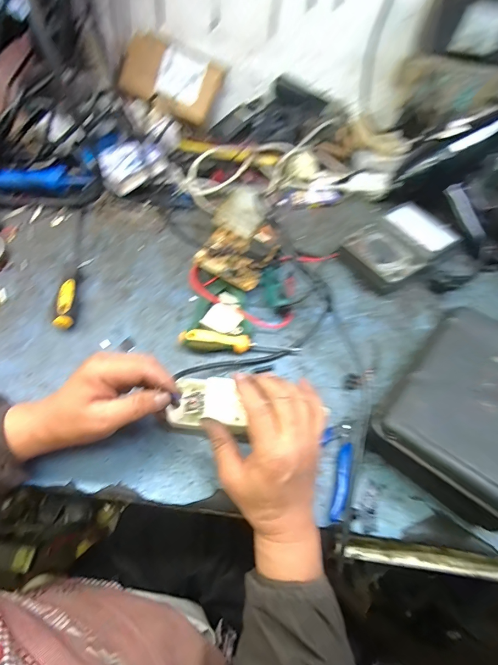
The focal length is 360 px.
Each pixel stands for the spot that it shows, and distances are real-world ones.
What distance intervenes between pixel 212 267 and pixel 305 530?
1.158 ft

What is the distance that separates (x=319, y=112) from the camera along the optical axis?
2.581 feet

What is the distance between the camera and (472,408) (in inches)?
15.48

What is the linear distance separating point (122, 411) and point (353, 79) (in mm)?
800

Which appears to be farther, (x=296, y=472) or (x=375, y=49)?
(x=375, y=49)

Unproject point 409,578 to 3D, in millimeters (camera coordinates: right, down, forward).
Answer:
(460, 713, 1017)

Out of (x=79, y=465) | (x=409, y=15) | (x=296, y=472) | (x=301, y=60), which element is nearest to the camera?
(x=296, y=472)

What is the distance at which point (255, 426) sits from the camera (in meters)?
0.320

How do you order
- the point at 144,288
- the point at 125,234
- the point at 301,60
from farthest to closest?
the point at 301,60
the point at 125,234
the point at 144,288

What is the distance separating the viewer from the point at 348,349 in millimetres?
515

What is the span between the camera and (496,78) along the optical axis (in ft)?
2.388

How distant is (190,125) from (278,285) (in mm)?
451

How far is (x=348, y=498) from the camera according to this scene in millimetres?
391

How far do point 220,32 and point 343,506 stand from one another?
84.5 cm

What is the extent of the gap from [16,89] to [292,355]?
24.97 inches

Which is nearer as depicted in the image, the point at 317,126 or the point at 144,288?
the point at 144,288

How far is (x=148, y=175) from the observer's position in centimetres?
61.4

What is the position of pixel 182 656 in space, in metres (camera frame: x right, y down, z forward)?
(-0.067, 0.323, 0.329)

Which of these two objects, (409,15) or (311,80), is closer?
(409,15)

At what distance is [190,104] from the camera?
0.727 m

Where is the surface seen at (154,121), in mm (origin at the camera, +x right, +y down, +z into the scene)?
(-184, -399, 700)

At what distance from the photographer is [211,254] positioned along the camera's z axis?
532 millimetres

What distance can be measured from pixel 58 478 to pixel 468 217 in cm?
72.9
